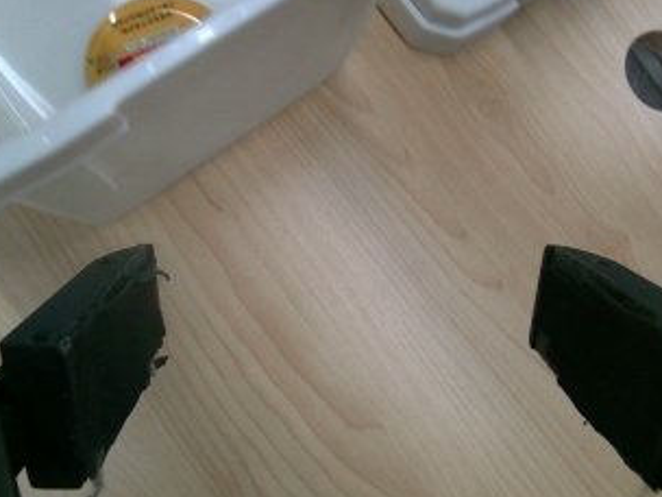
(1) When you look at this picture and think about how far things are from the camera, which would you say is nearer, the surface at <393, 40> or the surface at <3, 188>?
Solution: The surface at <3, 188>.
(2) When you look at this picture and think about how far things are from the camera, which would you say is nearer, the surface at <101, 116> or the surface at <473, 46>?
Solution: The surface at <101, 116>.
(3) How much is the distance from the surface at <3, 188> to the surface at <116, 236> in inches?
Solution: 5.0in.
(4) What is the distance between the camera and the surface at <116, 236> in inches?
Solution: 8.7in.
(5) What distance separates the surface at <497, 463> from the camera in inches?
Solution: 9.7in.
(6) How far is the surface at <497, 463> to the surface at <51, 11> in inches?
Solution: 12.5in.
